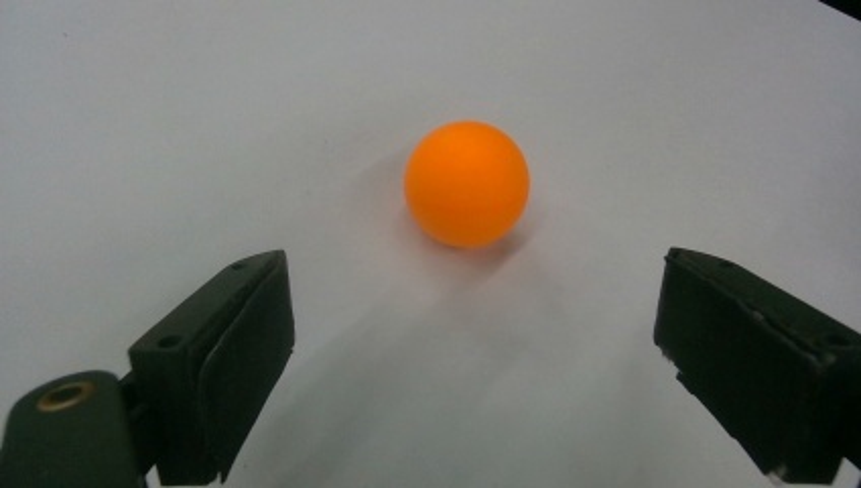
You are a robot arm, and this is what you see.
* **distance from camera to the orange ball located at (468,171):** 13 cm
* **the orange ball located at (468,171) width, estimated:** 4 cm
